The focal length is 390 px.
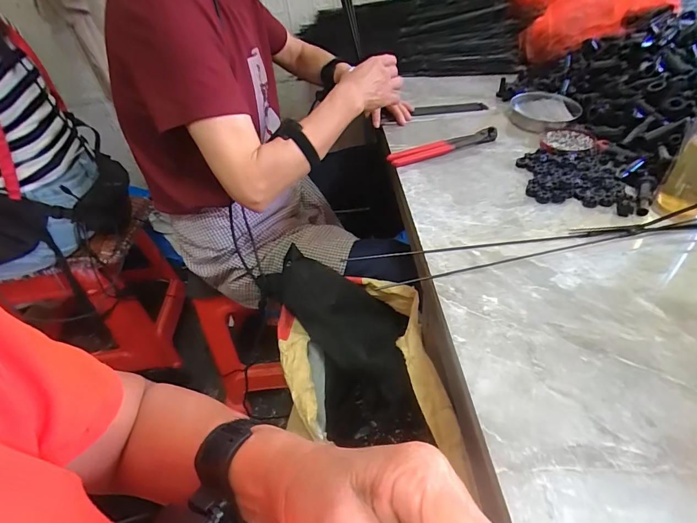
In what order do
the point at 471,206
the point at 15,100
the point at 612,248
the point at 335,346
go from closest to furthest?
the point at 612,248
the point at 471,206
the point at 335,346
the point at 15,100

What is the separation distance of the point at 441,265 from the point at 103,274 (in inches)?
37.73

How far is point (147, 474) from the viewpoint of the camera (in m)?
0.283

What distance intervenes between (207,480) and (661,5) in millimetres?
1182

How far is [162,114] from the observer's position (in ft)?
1.874

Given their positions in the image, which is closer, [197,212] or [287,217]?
[197,212]

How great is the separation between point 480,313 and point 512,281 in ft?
0.208

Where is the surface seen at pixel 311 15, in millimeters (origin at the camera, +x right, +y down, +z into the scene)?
(-116, -779, 1229)

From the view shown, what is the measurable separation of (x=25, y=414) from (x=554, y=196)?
0.588 meters

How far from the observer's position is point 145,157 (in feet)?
2.209

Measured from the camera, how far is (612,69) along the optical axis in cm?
74.1

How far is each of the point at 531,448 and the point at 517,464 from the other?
18 millimetres

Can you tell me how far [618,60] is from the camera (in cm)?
74.1

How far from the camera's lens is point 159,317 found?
128.0 cm

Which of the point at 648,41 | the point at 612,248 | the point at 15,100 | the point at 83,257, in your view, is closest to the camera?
the point at 612,248

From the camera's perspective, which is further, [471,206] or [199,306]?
[199,306]

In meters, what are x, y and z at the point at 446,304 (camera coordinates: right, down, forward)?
(0.106, 0.047, 0.420)

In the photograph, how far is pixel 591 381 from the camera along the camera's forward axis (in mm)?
342

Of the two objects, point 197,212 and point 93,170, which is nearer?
point 197,212

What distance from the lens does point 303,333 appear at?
67.9 centimetres

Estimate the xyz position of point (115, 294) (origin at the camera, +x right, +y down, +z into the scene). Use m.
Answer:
(-0.653, 0.093, 1.091)

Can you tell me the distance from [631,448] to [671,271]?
0.239m

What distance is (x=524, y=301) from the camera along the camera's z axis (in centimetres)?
41.5
